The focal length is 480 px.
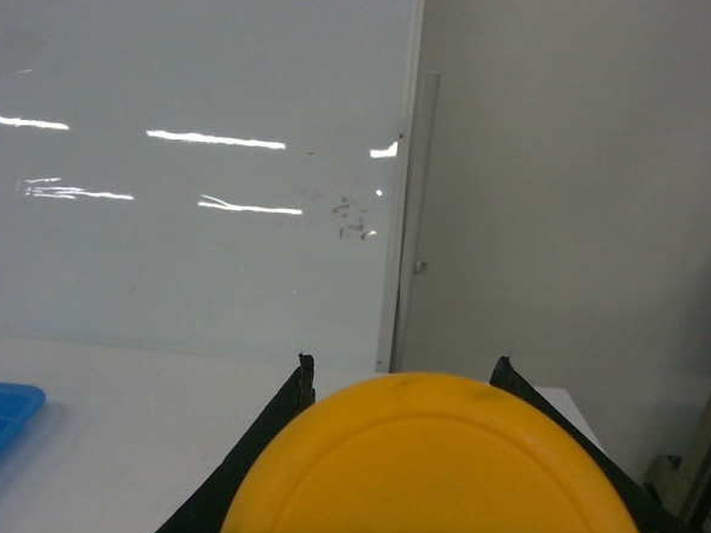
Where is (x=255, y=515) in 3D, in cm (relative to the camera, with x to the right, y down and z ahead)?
(-1.3, 3.2, 6.2)

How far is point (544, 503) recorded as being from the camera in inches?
2.91

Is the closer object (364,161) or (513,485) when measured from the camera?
(513,485)

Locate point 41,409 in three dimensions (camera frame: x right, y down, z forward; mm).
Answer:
(-343, 157, 529)

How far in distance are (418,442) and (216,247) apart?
0.640 m

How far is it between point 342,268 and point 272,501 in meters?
0.602

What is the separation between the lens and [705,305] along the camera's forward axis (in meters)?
0.937

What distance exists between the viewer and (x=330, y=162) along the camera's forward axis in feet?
2.187

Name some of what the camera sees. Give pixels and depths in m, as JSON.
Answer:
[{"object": "yellow button", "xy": [426, 472], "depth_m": 0.068}]

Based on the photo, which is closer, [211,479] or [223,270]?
[211,479]

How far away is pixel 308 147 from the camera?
0.666 metres

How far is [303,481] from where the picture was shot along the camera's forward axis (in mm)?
95

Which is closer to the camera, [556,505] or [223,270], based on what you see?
[556,505]

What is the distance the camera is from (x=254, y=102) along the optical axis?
664 mm

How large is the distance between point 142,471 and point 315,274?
31.7cm

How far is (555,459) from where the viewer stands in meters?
0.073

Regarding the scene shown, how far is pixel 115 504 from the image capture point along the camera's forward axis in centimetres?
42.8

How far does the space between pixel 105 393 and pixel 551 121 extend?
0.793m
